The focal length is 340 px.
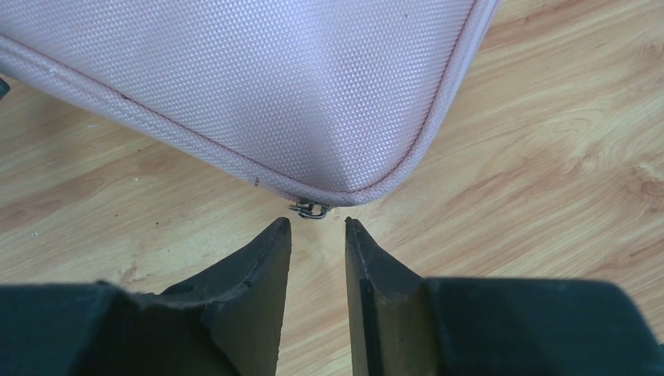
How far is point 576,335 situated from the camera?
0.030 metres

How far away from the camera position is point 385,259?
0.096 metres

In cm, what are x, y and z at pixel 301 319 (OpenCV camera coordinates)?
(-1.8, 8.8, 22.2)

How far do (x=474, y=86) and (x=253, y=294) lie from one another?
201 mm

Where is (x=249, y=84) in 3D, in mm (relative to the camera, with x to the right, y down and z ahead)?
(-26, -34, 112)

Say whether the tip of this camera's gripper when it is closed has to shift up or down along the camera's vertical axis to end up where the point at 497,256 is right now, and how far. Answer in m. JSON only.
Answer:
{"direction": "down", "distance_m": 0.031}

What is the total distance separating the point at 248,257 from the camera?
0.323ft

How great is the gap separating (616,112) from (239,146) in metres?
0.260

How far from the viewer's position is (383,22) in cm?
10.9

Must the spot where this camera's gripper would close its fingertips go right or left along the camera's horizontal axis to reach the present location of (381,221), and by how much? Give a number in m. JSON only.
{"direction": "right", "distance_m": 0.041}

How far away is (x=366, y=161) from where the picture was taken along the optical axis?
11.8 centimetres

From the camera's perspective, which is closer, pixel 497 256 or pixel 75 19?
pixel 75 19

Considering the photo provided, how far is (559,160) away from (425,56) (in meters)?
0.173

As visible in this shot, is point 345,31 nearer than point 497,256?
Yes

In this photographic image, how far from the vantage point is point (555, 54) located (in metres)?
0.224

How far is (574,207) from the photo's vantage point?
0.765 ft

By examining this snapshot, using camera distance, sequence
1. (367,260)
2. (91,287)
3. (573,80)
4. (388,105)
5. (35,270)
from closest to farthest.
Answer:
1. (91,287)
2. (367,260)
3. (388,105)
4. (35,270)
5. (573,80)

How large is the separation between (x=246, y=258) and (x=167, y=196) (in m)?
0.136

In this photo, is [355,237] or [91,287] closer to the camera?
[91,287]

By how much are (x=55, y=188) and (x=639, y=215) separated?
39.0cm

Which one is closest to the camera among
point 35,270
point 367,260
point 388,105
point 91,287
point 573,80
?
point 91,287

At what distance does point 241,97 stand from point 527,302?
0.336 ft

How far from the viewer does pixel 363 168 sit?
4.69 inches

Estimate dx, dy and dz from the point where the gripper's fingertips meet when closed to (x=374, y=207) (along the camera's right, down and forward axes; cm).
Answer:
(3.6, -0.4, 7.0)

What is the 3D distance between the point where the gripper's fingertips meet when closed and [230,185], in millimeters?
85

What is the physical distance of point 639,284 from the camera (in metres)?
0.242

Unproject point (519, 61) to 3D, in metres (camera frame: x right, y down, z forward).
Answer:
(0.127, -0.083, 0.222)
